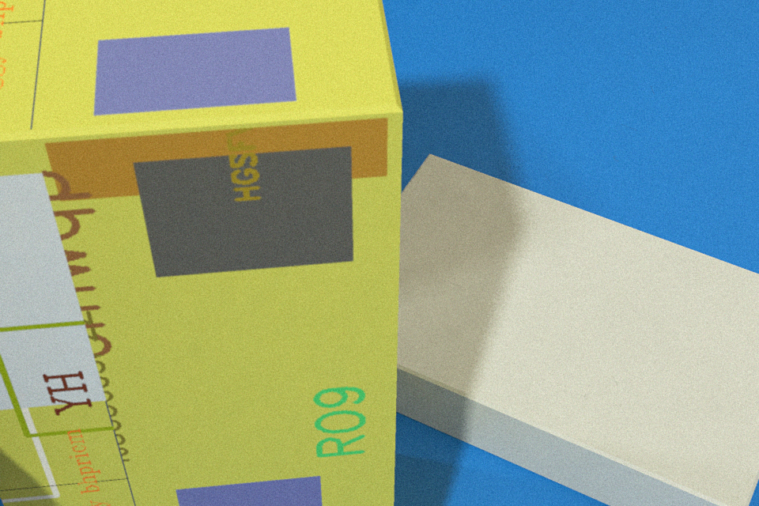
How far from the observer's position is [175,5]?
184 mm

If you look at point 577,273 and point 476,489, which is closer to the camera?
point 476,489

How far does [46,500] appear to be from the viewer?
0.765 feet

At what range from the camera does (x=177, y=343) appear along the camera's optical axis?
20.2cm

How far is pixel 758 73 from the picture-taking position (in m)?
0.47

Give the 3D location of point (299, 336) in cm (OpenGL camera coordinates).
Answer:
(-1.3, -1.4, -20.4)

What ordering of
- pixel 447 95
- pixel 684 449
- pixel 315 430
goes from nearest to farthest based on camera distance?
pixel 315 430 < pixel 684 449 < pixel 447 95

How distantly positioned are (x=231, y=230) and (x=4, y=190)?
33 mm

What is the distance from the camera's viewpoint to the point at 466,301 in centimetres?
36.7

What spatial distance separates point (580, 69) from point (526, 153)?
0.172 feet

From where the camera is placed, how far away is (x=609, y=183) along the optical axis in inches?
17.04

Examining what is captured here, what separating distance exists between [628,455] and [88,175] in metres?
0.20

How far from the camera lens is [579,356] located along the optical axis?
0.35 meters

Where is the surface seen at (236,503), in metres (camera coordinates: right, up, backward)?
(-0.028, -0.049, -0.241)

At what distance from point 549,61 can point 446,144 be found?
62mm

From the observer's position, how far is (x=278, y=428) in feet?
0.73

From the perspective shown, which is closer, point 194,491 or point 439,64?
point 194,491

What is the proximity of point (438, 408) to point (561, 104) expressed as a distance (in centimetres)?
15.2

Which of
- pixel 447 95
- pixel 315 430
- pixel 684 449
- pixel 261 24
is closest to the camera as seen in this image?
pixel 261 24

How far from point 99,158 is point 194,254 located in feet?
0.08

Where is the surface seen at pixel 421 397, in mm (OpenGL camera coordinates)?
(12, -41, -356)

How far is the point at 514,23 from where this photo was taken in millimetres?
491
